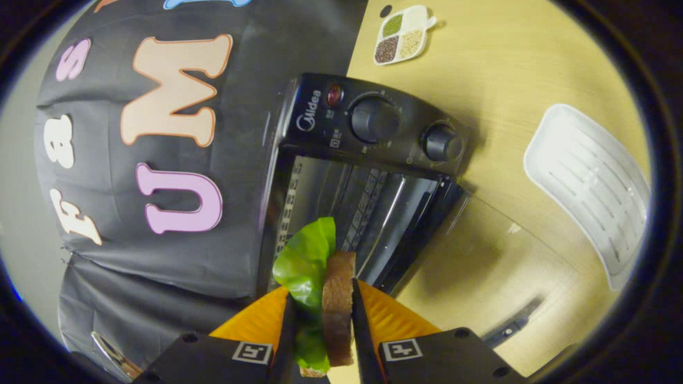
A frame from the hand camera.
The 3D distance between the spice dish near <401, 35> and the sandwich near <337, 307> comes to 47.7 cm.
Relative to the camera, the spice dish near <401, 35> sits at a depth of 31.7 cm.
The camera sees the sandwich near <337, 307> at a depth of 10.0 cm.
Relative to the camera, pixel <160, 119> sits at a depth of 45.7 cm.
